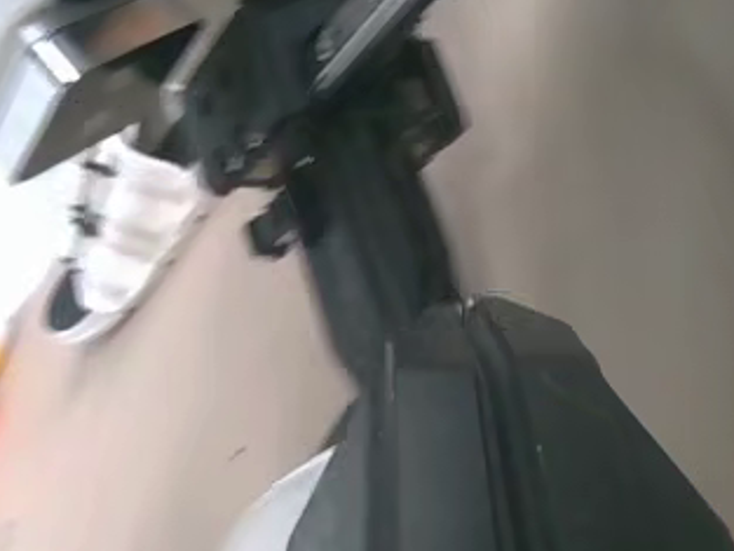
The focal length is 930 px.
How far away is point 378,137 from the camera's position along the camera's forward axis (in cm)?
21.2

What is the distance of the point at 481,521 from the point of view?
0.205 feet

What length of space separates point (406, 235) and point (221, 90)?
0.06 metres

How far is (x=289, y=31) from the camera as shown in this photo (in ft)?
0.67

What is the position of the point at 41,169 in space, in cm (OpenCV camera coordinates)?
(-6.7, -2.2, 19.2)

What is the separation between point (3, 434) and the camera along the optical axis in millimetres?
709

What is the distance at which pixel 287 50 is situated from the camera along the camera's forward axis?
0.668ft

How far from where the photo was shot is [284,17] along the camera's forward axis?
20.6cm

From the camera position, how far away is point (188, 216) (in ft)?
1.72

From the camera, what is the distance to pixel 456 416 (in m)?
0.07

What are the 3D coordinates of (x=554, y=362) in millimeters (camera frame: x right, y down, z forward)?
(16, 7, 76)

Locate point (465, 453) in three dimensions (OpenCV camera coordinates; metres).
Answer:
(0.007, 0.013, 0.067)

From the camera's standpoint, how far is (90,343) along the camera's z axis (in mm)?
624
